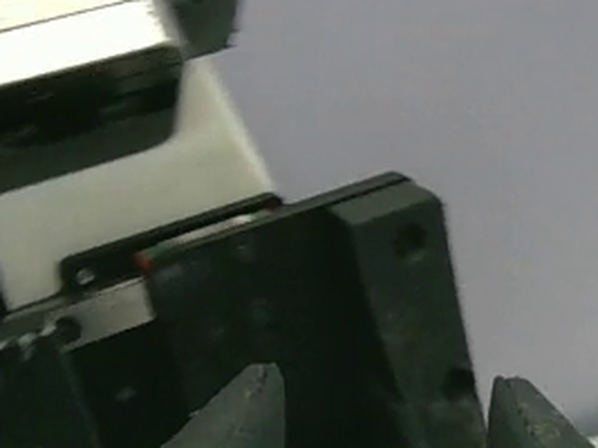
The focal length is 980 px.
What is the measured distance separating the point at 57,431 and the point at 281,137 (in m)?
0.44

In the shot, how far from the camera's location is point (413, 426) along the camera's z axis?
0.644ft

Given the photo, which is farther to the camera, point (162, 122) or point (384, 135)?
point (384, 135)

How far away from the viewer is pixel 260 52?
0.57 meters

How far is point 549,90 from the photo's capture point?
61.2cm

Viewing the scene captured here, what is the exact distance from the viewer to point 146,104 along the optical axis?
183mm

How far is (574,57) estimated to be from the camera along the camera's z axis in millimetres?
601

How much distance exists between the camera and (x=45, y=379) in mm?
178

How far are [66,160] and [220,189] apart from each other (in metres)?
0.03

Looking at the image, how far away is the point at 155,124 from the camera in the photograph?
7.54 inches

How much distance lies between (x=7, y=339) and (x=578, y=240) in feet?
1.85

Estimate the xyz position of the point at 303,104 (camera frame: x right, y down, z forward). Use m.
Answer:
(0.005, -0.072, 0.595)

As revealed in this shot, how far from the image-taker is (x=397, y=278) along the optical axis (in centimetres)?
19.8

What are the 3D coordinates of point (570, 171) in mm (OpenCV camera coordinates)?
(185, -36, 648)

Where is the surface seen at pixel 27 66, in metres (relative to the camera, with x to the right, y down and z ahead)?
(-0.043, -0.025, 0.163)

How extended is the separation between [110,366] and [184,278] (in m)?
0.02

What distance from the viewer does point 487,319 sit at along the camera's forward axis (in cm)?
71.0

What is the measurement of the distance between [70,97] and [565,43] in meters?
0.48

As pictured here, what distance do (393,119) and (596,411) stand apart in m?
0.34
